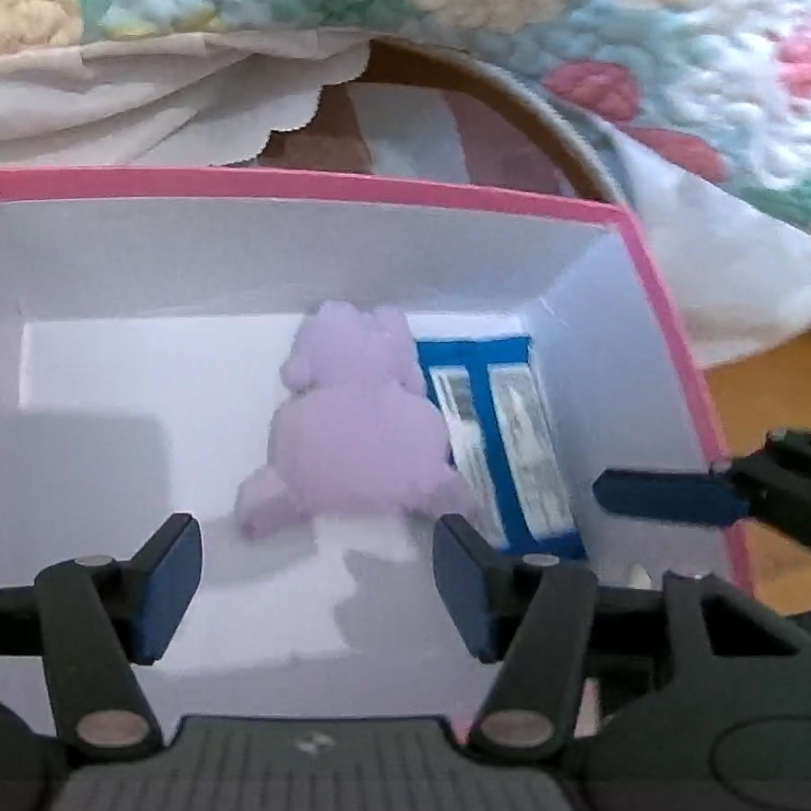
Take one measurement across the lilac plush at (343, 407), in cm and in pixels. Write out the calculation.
Actual size ≈ 9.8 cm
Endpoints: (332, 302), (356, 514)
Apparent size = √((356 − 332)² + (514 − 302)²) = 213 px
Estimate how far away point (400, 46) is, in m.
0.295
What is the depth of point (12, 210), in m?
0.229
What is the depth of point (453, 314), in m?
0.362
